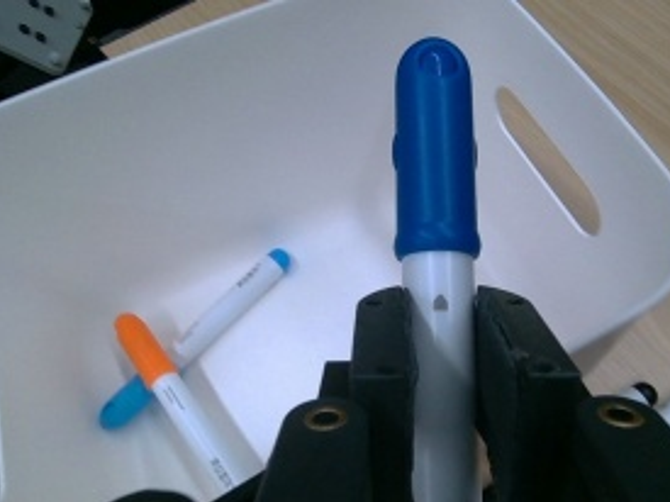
Q: Suppose the picture is reflected across a vertical line. Would the orange cap at (144, 347) then sit to the left or right of the ribbed blue cap at (434, 183)?
A: Right.
Q: In the camera image, which way does the gripper travel when it goes straight from the orange cap at (144, 347) over to the ribbed blue cap at (434, 183): right or left?
A: Right.
Q: If a horizontal line sweeps up the photo from its bottom edge, which would it touch first, the ribbed blue cap at (434, 183) or the orange cap at (144, 347)?
A: The orange cap.
